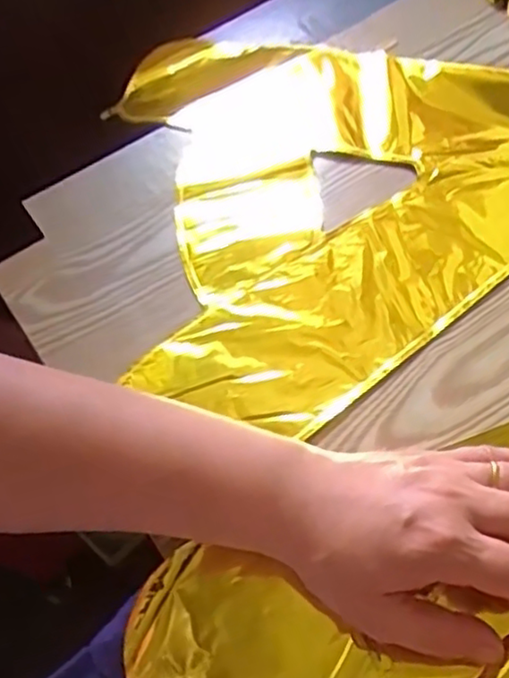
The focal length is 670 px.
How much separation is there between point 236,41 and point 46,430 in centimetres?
43.2

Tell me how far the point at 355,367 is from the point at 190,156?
215 mm

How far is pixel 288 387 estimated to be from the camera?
38.3 cm

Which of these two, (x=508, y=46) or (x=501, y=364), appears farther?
(x=508, y=46)

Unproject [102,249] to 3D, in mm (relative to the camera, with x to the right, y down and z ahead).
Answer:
(-96, -57, 467)

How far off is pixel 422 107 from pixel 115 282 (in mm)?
252

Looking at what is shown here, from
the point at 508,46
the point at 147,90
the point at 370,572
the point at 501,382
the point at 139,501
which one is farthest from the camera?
the point at 147,90

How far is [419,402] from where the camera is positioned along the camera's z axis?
1.164 ft

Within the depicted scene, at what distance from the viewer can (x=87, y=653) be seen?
19.37 inches

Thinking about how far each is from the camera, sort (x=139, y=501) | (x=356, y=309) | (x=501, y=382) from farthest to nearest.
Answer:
(x=356, y=309) > (x=501, y=382) > (x=139, y=501)

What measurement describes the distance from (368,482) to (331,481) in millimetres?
16

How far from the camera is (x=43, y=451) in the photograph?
11.80 inches

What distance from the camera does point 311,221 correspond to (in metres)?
0.449

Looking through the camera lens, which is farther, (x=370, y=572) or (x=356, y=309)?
(x=356, y=309)

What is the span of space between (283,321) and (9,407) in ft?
0.533

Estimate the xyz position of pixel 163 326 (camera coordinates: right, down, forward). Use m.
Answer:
(-0.053, -0.007, 0.426)

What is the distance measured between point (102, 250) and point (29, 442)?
19.4 centimetres

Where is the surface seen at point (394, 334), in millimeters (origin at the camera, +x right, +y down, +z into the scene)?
(83, -2, 385)

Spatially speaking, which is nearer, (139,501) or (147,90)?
(139,501)

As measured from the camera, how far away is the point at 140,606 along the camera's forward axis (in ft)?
1.040

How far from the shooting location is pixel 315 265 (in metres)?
0.425

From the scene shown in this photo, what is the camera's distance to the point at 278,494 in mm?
289

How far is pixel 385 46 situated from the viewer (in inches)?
21.08
